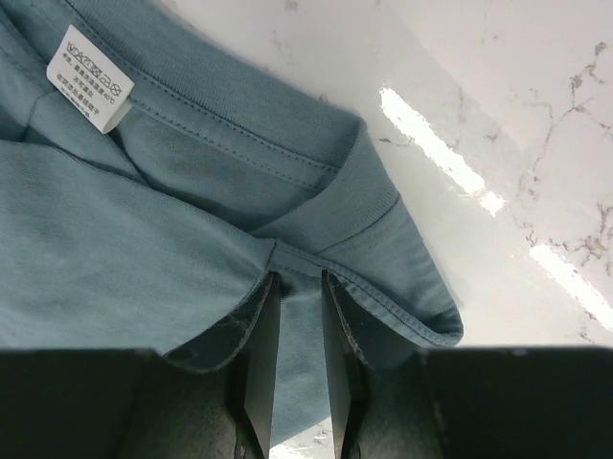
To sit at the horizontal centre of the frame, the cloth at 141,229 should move right.
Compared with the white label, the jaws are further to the right in the image.
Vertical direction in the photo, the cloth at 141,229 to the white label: up.
